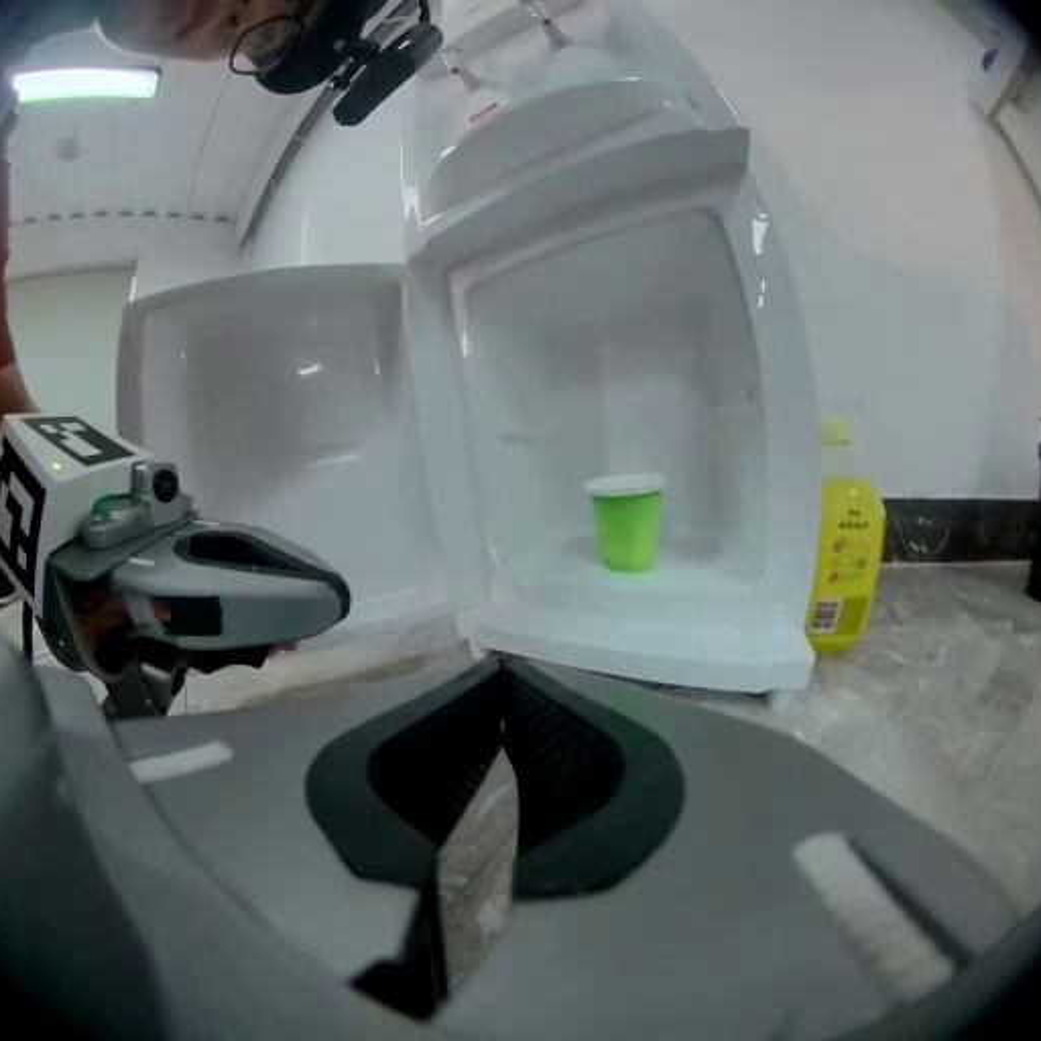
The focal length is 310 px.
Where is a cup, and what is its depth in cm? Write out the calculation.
Position in the image: (625, 523)
Endpoints: (596, 523), (661, 523)
Span in the image = 661 - 596 = 65 px
Real span ~ 5.6 cm
Depth = focal length * real span / span in the image = 310 * 5.6 / 65 = 26.7 cm
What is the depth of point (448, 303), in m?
0.251
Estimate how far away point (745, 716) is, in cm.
15.8
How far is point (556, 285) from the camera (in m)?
0.256
